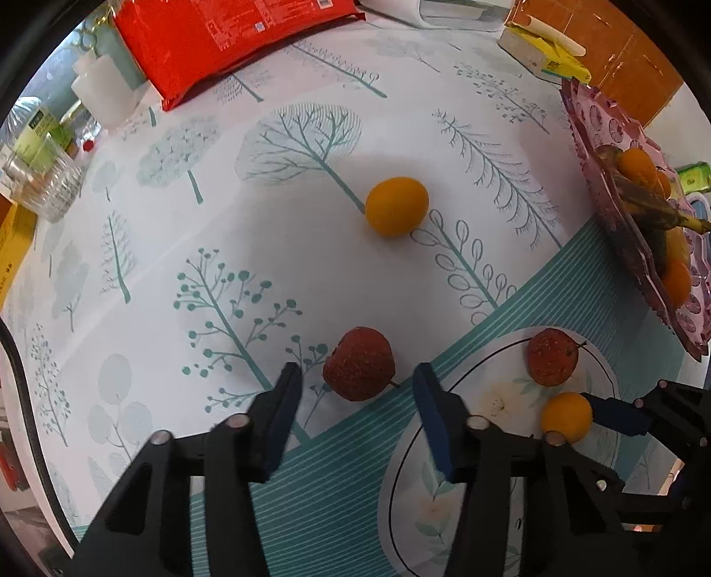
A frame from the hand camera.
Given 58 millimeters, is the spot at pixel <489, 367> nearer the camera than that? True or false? false
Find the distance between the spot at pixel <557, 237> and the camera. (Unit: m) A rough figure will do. 0.15 meters
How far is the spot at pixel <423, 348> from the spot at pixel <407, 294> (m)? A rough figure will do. 0.03 meters
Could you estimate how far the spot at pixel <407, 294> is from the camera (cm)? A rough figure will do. 14 centimeters
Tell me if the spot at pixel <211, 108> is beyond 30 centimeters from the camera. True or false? false
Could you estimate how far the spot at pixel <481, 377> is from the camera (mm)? 133 millimeters
